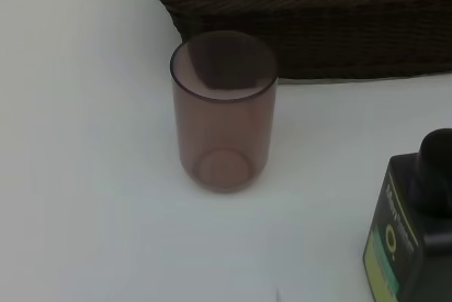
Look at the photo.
**Question:** Give me the longest visible dimension of the mauve cup.
(1) 0.057 metres
(2) 0.109 metres
**Answer:** (2)

**Question:** In this image, is the mauve cup narrower than 0.05 metres?
(1) Yes
(2) No
**Answer:** (2)

**Question:** I'm trying to figure out if the mauve cup or the label is closer to the camera. Which?
(1) the label
(2) the mauve cup
**Answer:** (1)

